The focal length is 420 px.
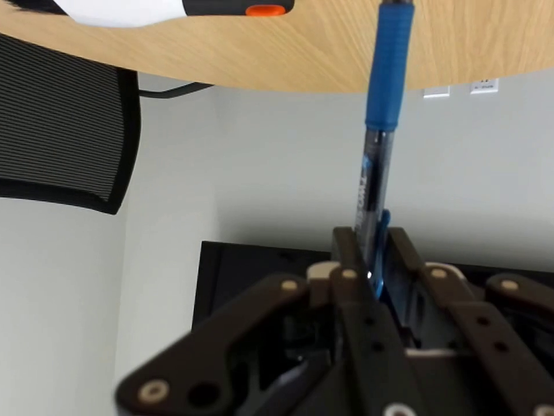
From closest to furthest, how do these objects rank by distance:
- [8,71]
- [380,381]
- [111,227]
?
[380,381], [8,71], [111,227]

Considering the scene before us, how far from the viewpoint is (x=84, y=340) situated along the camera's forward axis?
1.620m

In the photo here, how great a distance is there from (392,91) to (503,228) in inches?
47.89

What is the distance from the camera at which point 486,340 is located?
89mm

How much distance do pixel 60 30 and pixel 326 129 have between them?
1022 millimetres

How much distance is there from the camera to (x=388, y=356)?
0.084 meters

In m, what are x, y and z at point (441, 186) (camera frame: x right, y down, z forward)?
(0.498, -0.066, 1.268)

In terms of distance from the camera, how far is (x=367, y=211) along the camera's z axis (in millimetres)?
148

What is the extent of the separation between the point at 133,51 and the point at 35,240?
3.485 feet

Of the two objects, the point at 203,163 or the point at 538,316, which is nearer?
the point at 538,316

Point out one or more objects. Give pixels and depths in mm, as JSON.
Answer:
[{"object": "blue pen", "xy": [388, 75], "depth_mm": 132}]

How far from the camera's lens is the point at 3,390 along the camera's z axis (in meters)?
1.357

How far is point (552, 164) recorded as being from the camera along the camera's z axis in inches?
44.74

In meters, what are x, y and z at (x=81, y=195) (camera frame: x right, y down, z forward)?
(-0.471, -0.031, 1.036)

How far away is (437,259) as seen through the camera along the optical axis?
1261mm

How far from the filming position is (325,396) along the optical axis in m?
0.083

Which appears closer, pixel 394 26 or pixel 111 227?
pixel 394 26

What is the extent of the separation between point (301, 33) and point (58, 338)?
1.454 m
